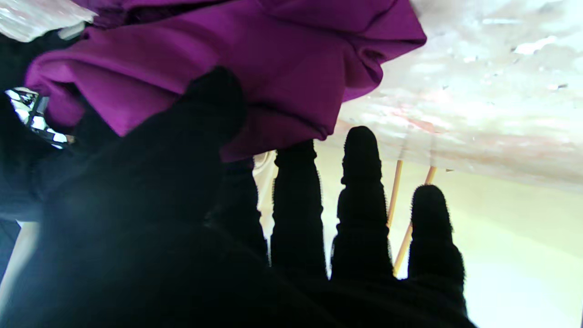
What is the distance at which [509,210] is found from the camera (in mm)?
419

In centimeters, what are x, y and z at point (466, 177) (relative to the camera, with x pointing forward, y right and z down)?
(46.4, 32.9, 2.6)

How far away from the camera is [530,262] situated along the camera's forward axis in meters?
0.397

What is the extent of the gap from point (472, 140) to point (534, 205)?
25.2 cm

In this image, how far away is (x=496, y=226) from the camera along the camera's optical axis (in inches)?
16.79

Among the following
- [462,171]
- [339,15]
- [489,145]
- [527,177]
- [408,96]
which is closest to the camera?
[339,15]

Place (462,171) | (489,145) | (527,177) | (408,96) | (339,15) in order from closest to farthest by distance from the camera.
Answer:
(339,15) → (408,96) → (489,145) → (527,177) → (462,171)

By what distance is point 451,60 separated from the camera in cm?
13.8

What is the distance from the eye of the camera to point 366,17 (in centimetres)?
10.1

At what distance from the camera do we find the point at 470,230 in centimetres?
44.7

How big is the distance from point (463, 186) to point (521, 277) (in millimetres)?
166

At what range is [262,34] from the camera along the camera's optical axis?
99 millimetres

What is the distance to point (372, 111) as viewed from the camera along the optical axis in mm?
274

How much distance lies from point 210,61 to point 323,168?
0.548 meters

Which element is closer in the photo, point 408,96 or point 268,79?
point 268,79

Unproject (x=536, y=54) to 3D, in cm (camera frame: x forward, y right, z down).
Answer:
(11.1, 11.3, -5.0)

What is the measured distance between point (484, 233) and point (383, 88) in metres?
0.395

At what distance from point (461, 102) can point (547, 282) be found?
16.12 inches

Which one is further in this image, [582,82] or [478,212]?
[478,212]

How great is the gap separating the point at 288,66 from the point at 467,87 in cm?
13.1

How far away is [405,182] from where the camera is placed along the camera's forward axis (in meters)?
0.523

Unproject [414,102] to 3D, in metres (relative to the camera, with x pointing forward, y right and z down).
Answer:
(0.214, 0.107, -0.053)

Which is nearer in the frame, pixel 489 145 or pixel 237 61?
pixel 237 61
